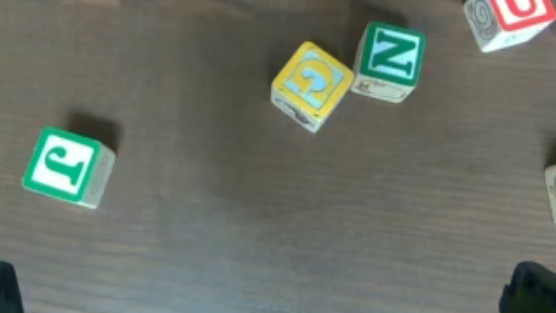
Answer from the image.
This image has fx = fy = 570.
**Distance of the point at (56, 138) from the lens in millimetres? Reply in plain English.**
From where the picture was taken, the point at (56, 138) is about 263 mm away.

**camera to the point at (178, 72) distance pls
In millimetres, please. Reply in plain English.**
The point at (178, 72) has a depth from the camera of 302 mm.

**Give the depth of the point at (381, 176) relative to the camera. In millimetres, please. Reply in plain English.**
The point at (381, 176) appears at a camera distance of 296 mm.

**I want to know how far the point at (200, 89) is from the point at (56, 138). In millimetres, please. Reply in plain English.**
A straight line from the point at (200, 89) to the point at (56, 138) would be 78 mm long.

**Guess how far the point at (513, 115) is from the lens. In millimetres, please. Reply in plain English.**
Looking through the camera, the point at (513, 115) is about 303 mm away.

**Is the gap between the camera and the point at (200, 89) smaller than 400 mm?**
yep

